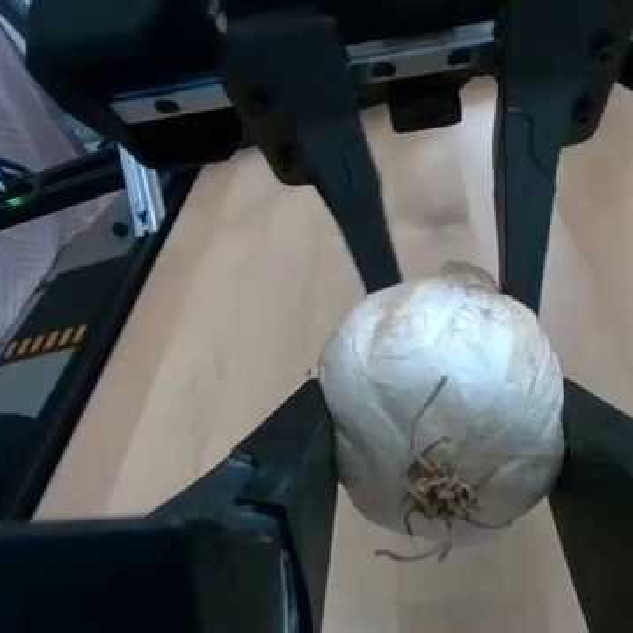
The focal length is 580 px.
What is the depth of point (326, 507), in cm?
9.1
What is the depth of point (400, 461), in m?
0.09
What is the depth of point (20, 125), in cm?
218.7
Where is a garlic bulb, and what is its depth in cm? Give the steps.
Location: (438, 366)
Endpoints: (390, 289), (497, 528)
Apparent span = √((497 − 390)² + (528 − 289)²) = 262 px
True span ≈ 4.3 cm
Depth = focal length × true span ÷ apparent span = 580 × 4.3 ÷ 262 = 9.5 cm
